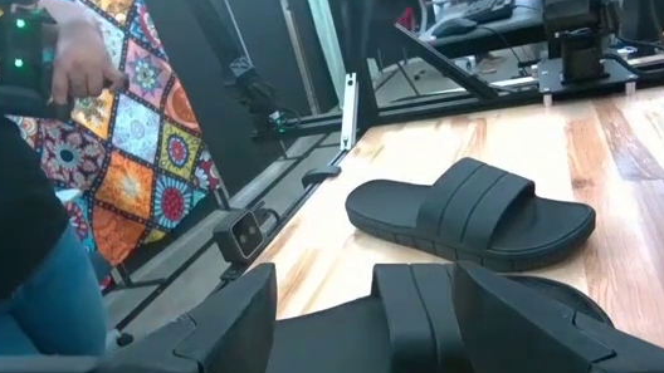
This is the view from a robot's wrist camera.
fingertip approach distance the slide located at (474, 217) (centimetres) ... 22.0
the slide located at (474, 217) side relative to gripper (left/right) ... right
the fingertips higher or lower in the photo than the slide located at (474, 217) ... lower
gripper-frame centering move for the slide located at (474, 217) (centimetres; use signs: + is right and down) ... (11.2, 7.3)
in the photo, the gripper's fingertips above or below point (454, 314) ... above
